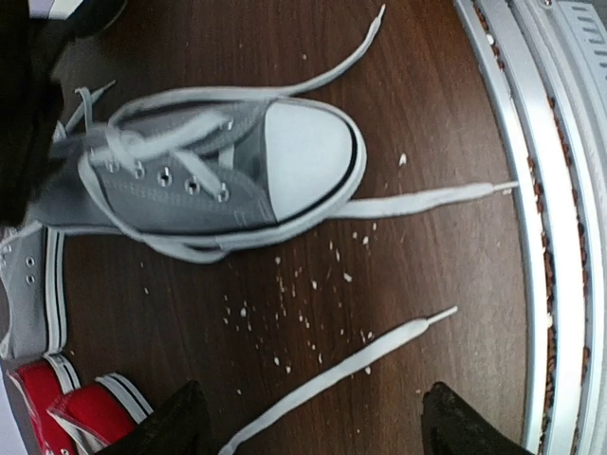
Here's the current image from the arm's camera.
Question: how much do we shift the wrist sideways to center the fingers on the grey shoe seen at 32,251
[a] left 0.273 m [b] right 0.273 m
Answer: a

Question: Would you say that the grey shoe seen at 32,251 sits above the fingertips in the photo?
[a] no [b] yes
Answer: b

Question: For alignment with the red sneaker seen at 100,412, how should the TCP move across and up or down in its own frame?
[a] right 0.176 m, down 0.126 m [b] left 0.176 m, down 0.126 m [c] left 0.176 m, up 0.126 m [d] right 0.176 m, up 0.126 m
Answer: b

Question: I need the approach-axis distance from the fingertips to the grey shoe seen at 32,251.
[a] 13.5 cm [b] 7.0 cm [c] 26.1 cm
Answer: a

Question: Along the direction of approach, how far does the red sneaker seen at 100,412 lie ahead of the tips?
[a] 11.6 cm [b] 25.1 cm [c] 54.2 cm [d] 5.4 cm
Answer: d

